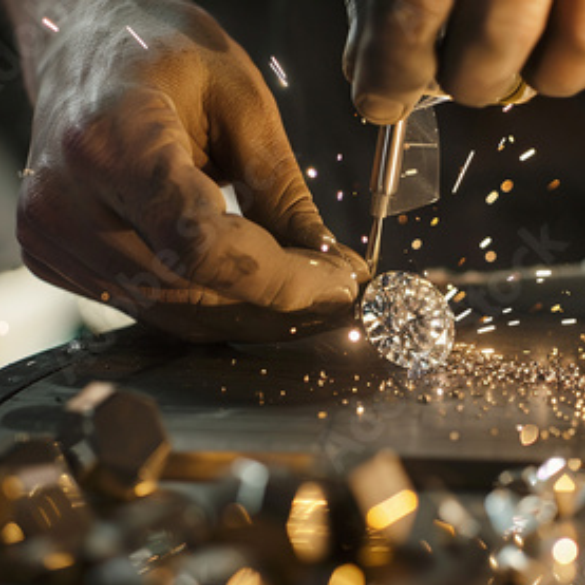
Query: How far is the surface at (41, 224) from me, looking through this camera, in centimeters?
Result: approximately 33.6 cm
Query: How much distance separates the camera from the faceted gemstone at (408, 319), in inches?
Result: approximately 12.2 in
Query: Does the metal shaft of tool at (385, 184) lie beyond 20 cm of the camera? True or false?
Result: true
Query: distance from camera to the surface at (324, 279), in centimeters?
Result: approximately 32.0 cm
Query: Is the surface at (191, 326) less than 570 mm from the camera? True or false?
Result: true
